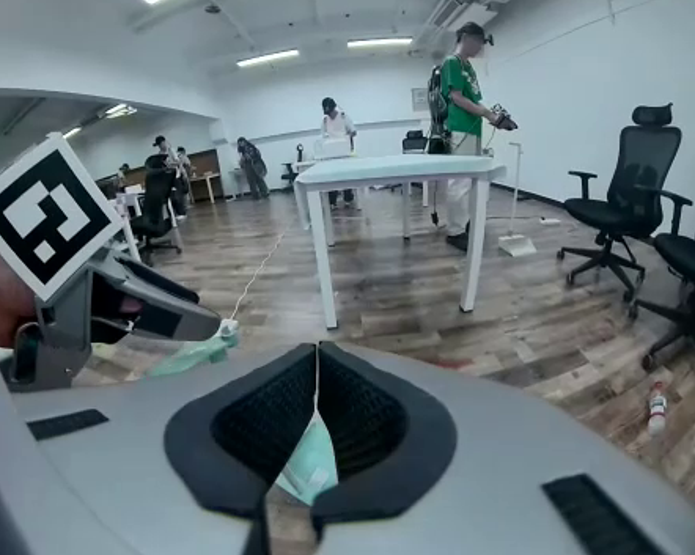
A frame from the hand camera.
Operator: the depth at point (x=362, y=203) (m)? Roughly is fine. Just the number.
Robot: 3.6
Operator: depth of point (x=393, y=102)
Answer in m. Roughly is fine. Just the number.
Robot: 4.6
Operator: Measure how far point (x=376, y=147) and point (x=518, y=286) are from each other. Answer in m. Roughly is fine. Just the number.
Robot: 5.0
